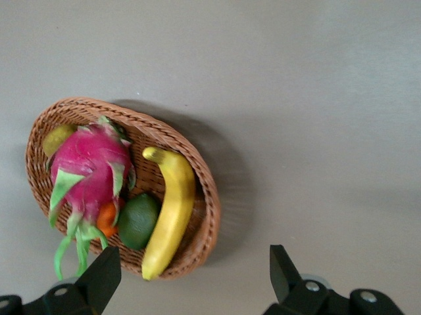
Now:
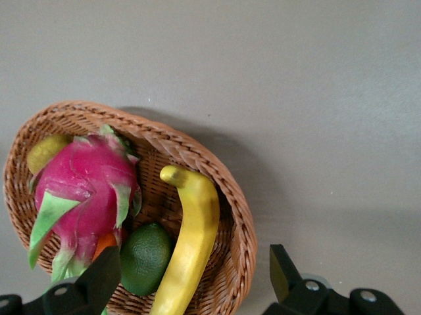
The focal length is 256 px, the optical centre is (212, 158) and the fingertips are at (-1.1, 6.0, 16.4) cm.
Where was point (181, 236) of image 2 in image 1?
[164, 202]
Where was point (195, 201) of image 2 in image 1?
[172, 174]
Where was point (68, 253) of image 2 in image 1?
[78, 215]
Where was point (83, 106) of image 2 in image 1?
[84, 101]
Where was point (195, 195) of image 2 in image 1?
[172, 169]
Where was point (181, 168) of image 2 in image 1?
[159, 149]
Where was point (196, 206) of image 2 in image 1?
[173, 178]
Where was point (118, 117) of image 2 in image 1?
[112, 110]
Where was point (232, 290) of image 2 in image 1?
[203, 242]
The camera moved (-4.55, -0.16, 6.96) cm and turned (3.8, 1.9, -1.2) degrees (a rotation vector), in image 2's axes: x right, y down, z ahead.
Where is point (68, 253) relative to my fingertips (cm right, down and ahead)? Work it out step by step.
Same point in image 1: (78, 215)
Lens distortion: small
Corrected for the turn = (78, 215) rotated by (-3.8, -1.9, 1.2) degrees = (63, 231)
Shift in y = 231 - 253 = -22 px
Pixels from centre = 231 - 158 = 73 px
Depth = (focal length * move down - pixels from centre * move ahead) / shift = (256 * (-0.16) - 73 * 6.96) / (-22) = (-40.96 - 508.08) / (-22) = -549.04 / (-22) = 25.0 cm
Right of the camera ~ -14.2 cm
Down from the camera ~ 9.4 cm
Offset = (right, down, depth) - fingertips = (-14.2, 9.4, 25.0) - (-1.1, 6.0, 16.4) = (-13.1, 3.4, 8.6) cm
Between the fingers? no
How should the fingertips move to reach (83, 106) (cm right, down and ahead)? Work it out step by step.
Same point in image 1: (84, 101)
Lens distortion: small
Corrected for the turn = (84, 101) rotated by (-3.8, -1.9, 1.2) degrees = (76, 115)
Shift in y = 115 - 106 = 9 px, too small to triangulate
Estimated depth ~ 28.8 cm
Right of the camera = (x - centre x) * depth / focal length = (83 - 212) * 28.8 / 256 = -14.5 cm
Down from the camera = (y - centre y) * depth / focal length = (106 - 158) * 28.8 / 256 = -5.9 cm
Offset = (right, down, depth) - fingertips = (-14.5, -5.9, 28.8) - (-1.1, 6.0, 16.4) = (-13.4, -11.9, 12.4) cm
Between the fingers? no
